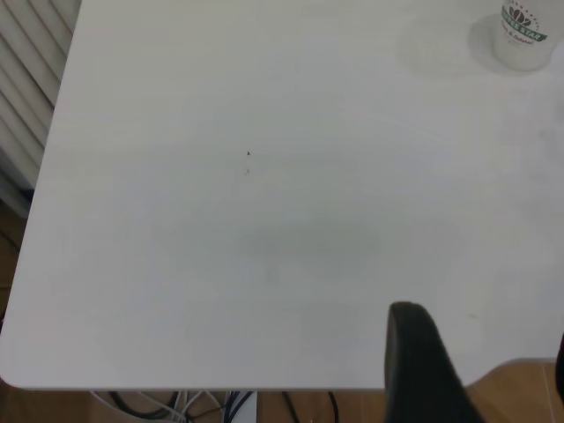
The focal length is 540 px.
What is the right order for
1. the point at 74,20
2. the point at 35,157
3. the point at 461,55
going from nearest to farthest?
1. the point at 461,55
2. the point at 74,20
3. the point at 35,157

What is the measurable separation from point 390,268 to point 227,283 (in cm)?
15.2

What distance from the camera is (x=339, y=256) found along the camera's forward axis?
50.6 centimetres

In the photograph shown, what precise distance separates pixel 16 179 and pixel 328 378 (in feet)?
3.45

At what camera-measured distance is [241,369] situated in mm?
468

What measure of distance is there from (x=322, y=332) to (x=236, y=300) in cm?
8.3

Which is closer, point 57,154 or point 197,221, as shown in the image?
point 197,221

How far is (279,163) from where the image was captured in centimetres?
55.4

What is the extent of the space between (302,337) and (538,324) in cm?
20.1

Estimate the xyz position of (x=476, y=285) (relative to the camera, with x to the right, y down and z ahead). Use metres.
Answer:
(0.168, 0.060, 0.485)

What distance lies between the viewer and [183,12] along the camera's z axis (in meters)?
0.66

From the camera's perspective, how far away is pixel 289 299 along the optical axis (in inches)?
19.36

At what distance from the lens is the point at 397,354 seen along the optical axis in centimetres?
10.1

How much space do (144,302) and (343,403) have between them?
0.83 metres

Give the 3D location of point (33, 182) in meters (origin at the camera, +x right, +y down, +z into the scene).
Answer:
(-0.464, -0.064, 0.996)

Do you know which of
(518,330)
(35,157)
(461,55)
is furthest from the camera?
(35,157)

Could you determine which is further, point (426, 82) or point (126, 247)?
point (426, 82)

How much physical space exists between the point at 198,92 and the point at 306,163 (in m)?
0.15

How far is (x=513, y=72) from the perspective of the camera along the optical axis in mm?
581

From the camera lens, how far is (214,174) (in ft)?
1.82

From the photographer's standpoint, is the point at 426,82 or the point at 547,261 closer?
the point at 547,261

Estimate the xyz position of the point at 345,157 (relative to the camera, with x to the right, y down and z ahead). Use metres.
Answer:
(0.058, -0.062, 0.552)

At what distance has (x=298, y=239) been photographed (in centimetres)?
51.6
